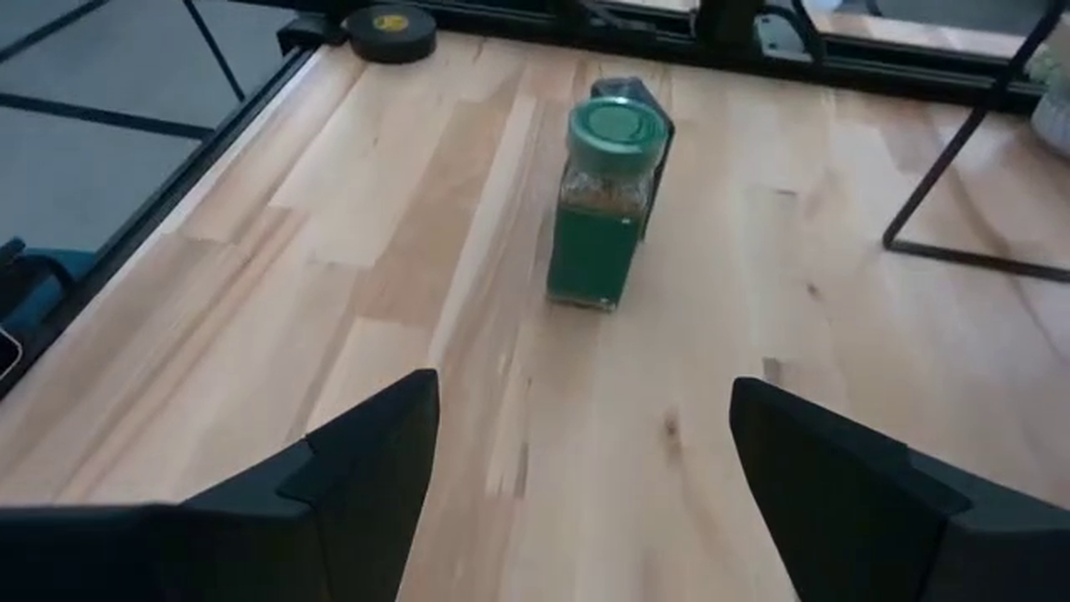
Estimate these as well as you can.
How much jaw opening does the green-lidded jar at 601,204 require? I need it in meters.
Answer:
0.045 m
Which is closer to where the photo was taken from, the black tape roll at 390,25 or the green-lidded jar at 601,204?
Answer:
the green-lidded jar
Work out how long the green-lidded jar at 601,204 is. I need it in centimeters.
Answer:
13.5 cm
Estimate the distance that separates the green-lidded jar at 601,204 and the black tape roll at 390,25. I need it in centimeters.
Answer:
34.4 cm
